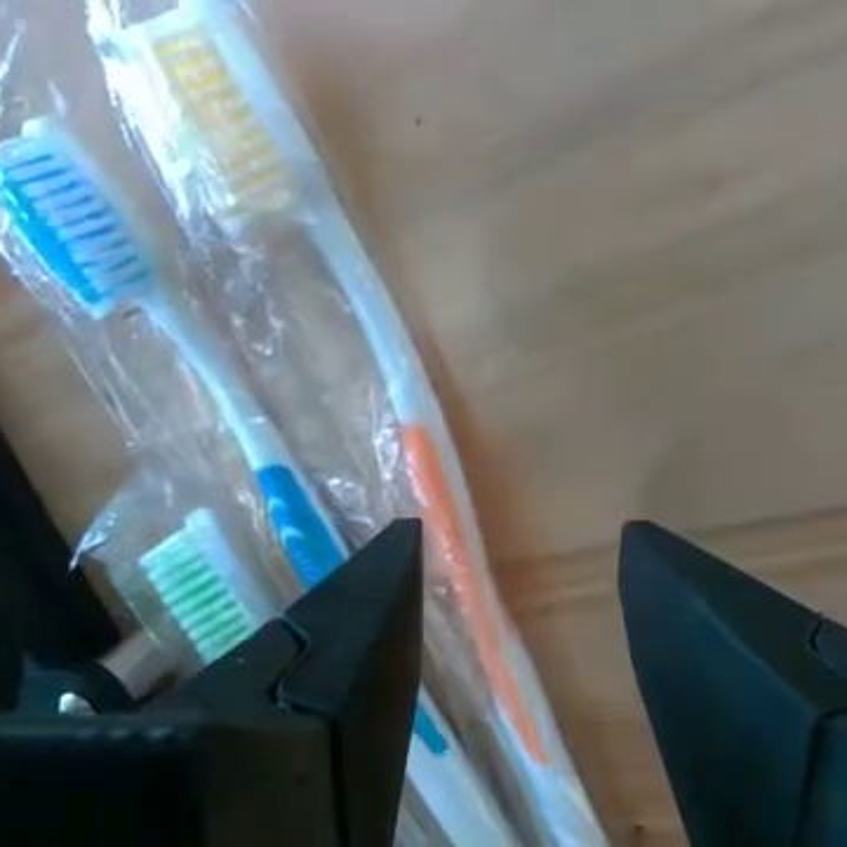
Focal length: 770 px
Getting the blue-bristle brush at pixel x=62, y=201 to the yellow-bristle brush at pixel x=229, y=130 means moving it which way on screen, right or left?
right
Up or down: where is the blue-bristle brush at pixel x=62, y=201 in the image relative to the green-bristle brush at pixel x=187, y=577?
up
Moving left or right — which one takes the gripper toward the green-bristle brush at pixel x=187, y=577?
left
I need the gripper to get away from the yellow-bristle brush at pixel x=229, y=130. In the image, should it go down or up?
down
